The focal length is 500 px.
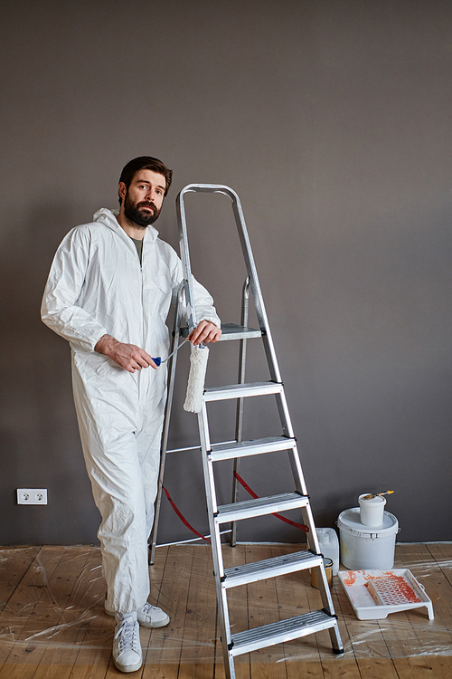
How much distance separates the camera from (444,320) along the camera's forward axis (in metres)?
2.49

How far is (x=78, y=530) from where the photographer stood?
8.32 feet

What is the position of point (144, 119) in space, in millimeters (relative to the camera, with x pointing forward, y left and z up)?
(2404, 393, 1056)

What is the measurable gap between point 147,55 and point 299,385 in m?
1.75

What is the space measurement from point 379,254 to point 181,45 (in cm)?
138

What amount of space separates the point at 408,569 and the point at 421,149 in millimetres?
1950

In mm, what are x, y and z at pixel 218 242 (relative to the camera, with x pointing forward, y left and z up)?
(2447, 38, 475)

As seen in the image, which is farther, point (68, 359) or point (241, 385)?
point (68, 359)

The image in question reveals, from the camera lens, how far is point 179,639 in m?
1.88

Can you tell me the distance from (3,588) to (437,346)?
2.31 meters

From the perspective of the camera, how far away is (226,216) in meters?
2.45

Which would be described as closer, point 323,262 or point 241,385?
point 241,385

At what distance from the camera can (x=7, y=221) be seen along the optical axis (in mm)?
2428

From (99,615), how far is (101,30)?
8.53 feet

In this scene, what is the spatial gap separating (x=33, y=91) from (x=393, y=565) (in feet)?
9.21

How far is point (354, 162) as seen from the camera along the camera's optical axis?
96.0 inches

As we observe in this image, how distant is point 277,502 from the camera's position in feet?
5.88

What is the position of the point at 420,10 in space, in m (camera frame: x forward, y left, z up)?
(2.38, -0.92, 1.56)

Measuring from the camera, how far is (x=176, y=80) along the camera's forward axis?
7.86 ft

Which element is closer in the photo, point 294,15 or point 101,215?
point 101,215

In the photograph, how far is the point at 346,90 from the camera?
7.92ft
